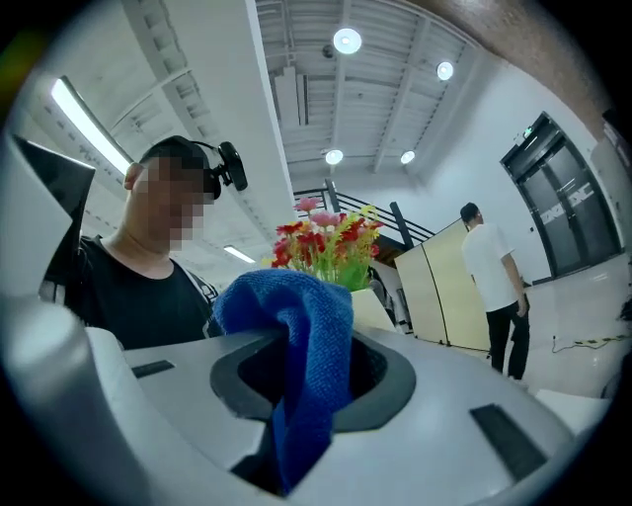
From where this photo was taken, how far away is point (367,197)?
5.11 meters.

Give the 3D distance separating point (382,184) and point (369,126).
2.19 meters.

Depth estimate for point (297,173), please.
5.58 meters.

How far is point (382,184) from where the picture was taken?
5.32 meters.

